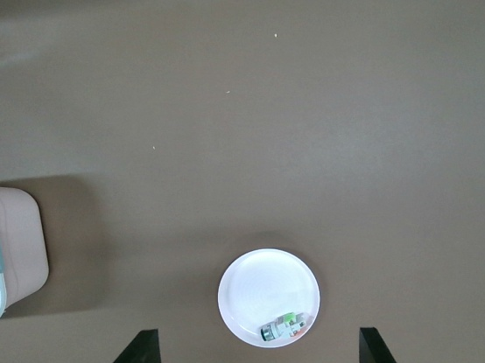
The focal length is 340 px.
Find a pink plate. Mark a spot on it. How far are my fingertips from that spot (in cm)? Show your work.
Where the fingertips would meet: pixel (259, 334), depth ≈ 16.4 cm
Pink plate: pixel (263, 293), depth ≈ 61.7 cm
Forward = object depth - fingertip depth = 61.7 - 16.4 = 45.3 cm
Right of the fingertips ≈ -2.3 cm
Down from the fingertips ≈ 9.0 cm
Straight-line distance = sqrt(forward^2 + right^2 + down^2) = sqrt(45.3^2 + (-2.3)^2 + 9.0^2) = 46.2 cm
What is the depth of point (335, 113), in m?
0.595
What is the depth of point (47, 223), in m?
0.625
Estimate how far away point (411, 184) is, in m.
0.601
